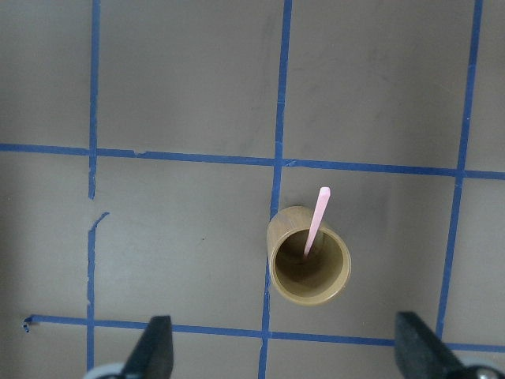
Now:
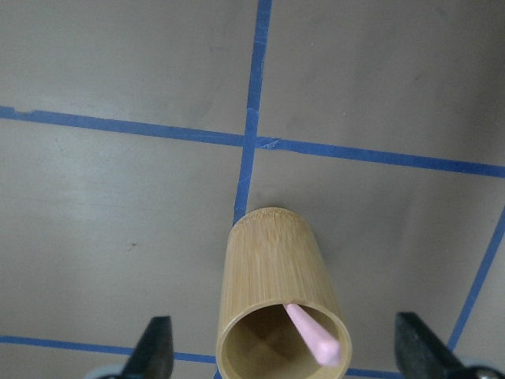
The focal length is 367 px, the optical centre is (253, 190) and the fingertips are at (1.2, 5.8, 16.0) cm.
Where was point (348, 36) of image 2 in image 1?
[332, 96]
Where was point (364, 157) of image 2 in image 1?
[352, 168]
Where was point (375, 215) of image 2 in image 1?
[365, 208]
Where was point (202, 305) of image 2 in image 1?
[250, 285]
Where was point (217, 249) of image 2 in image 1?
[260, 239]
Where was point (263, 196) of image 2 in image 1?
[289, 198]
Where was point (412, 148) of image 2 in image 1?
[381, 159]
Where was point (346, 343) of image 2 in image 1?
[347, 261]
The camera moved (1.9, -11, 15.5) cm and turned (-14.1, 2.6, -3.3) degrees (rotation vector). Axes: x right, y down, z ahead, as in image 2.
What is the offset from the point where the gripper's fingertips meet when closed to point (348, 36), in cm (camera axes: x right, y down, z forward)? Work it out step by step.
Same point in image 1: (332, 96)
Lens distortion: small
Without the rotation = (332, 96) rotated by (14.1, -2.6, 3.3) degrees = (330, -3)
Shift in y = -3 - 36 = -39 px
Pixels from centre = -3 - 190 = -193 px
Depth = (focal length · move down - pixels from centre · move ahead) / shift = (367 · (-11) - (-193) · 15.5) / (-39) = (-4037 - (-2991.5)) / (-39) = -1045.5 / (-39) = 26.8 cm
Right of the camera = (x - centre x) · depth / focal length = (348 - 253) · 26.8 / 367 = 6.9 cm
Down from the camera = (y - centre y) · depth / focal length = (36 - 190) · 26.8 / 367 = -11.2 cm
From the fingertips = (right, down, depth) - fingertips = (6.9, -11.2, 26.8) - (1.2, 5.8, 16.0) = (5.7, -17.0, 10.8) cm
Would closing now pinch that exact spot? no
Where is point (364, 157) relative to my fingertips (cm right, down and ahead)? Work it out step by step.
Same point in image 1: (352, 168)
Lens distortion: small
Without the rotation = (352, 168) rotated by (14.1, -2.6, 3.3) degrees = (342, 81)
Shift in y = 81 - 157 = -76 px
Pixels from centre = 81 - 190 = -109 px
Depth = (focal length · move down - pixels from centre · move ahead) / shift = (367 · (-11) - (-109) · 15.5) / (-76) = (-4037 - (-1689.5)) / (-76) = -2347.5 / (-76) = 30.9 cm
Right of the camera = (x - centre x) · depth / focal length = (364 - 253) · 30.9 / 367 = 9.3 cm
Down from the camera = (y - centre y) · depth / focal length = (157 - 190) · 30.9 / 367 = -2.8 cm
From the fingertips = (right, down, depth) - fingertips = (9.3, -2.8, 30.9) - (1.2, 5.8, 16.0) = (8.1, -8.6, 14.9) cm
Would closing now pinch that exact spot? no
